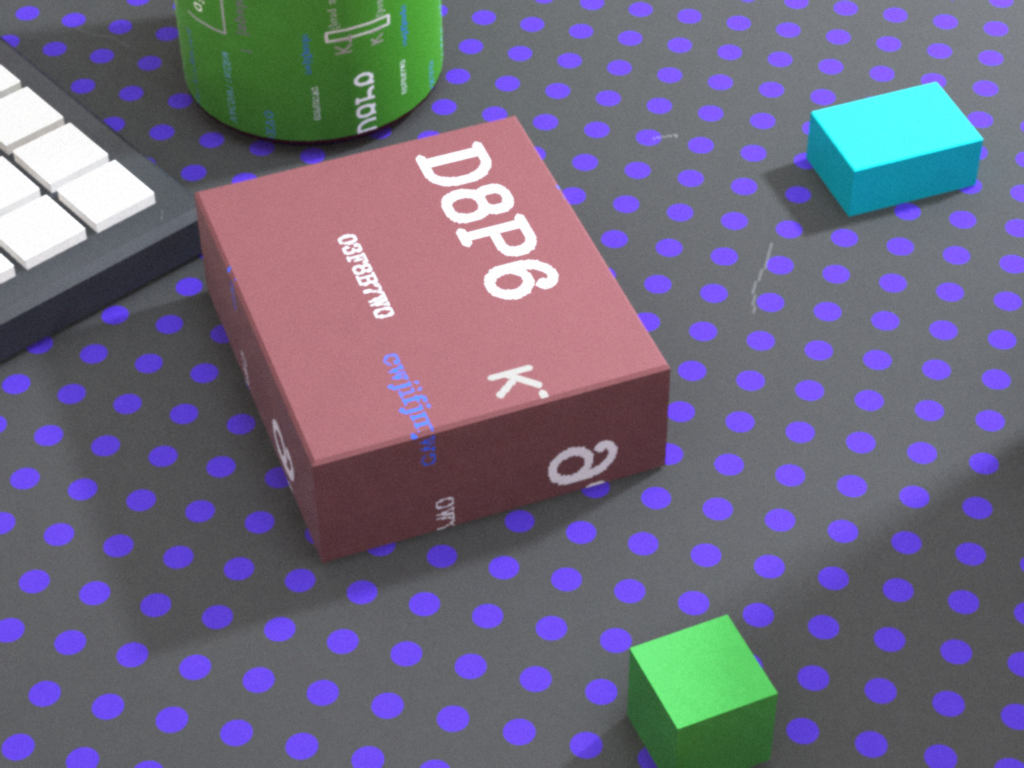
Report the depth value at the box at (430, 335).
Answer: Approximately 47.5 cm.
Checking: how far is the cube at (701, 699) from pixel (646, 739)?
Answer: Approximately 2.1 cm.
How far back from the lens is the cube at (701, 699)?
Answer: Approximately 42.0 cm.
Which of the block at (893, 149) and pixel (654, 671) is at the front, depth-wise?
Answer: Pixel (654, 671).
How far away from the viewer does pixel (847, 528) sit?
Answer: Approximately 47.7 cm.
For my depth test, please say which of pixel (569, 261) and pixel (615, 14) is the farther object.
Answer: Pixel (615, 14).
